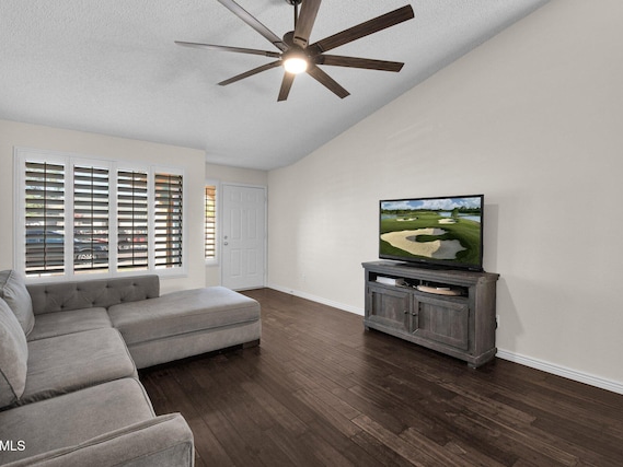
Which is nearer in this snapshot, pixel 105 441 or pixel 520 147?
pixel 105 441

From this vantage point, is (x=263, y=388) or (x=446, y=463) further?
(x=263, y=388)

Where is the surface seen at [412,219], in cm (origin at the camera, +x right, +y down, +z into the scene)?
(112, -16, 356)

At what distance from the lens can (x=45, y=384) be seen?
57.4 inches

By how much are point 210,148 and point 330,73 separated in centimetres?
221

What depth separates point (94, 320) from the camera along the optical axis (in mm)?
2451

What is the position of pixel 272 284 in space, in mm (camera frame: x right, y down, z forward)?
(-806, 1036, 6246)

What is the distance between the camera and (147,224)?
411cm

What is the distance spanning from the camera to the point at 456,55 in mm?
3387

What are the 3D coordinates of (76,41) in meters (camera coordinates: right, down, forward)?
(-1.81, -1.48, 2.30)

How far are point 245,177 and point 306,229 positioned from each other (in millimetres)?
1645

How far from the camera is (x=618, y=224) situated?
2.52m

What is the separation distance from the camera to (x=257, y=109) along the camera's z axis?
3.71 meters

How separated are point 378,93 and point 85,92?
314 cm

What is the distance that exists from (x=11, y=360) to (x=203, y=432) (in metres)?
1.08

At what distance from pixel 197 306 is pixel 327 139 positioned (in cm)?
326

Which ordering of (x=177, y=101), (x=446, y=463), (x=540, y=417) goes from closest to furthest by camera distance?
(x=446, y=463)
(x=540, y=417)
(x=177, y=101)

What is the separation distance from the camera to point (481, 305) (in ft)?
9.57

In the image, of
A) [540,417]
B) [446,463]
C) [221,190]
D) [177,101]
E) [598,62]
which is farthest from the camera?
[221,190]

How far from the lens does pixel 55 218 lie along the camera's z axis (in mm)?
3499

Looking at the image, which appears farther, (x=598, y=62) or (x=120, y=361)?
(x=598, y=62)

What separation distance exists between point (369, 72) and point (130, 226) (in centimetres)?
346

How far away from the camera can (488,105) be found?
10.6ft
